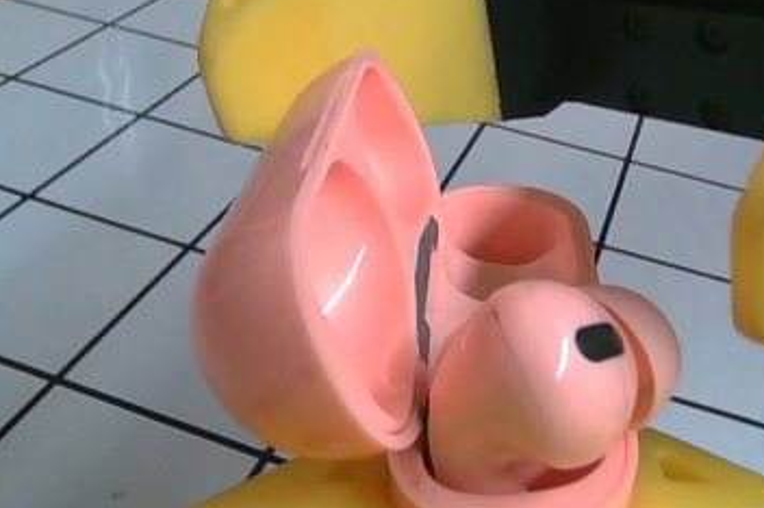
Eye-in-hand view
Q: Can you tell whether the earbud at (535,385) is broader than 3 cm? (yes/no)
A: no
